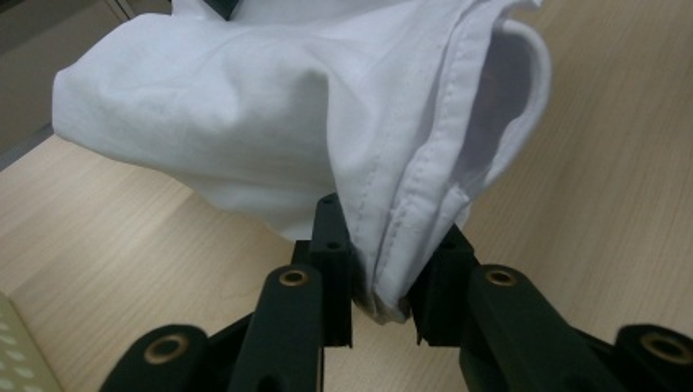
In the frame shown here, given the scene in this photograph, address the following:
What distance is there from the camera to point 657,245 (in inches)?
6.23

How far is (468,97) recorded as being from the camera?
66 mm

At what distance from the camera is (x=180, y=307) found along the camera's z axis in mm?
203

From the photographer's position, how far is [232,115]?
109mm

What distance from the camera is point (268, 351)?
5.2 cm

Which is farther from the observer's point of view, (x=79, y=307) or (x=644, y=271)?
(x=79, y=307)

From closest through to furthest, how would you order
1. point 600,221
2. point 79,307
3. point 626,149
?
1. point 600,221
2. point 626,149
3. point 79,307

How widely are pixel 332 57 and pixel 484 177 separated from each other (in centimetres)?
4.8

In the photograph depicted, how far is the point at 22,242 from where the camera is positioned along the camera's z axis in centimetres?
27.9

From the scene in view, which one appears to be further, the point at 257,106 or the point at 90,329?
the point at 90,329

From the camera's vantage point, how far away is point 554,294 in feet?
0.514

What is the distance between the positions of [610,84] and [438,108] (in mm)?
223

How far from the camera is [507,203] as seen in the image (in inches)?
7.51

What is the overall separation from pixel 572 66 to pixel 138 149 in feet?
0.893

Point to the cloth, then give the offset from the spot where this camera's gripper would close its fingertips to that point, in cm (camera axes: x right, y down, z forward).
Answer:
(270, 123), offset (-3.1, -2.9, -1.1)

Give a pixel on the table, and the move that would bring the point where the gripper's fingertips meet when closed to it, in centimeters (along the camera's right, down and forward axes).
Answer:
(123, 245), offset (-16.6, 2.7, 13.3)

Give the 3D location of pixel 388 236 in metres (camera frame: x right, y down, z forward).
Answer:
(0.009, 0.008, 0.076)

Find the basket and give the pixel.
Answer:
(22, 361)

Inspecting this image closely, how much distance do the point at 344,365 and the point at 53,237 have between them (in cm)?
25.7

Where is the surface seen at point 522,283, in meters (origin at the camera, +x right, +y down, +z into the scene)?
(0.034, 0.017, 0.069)
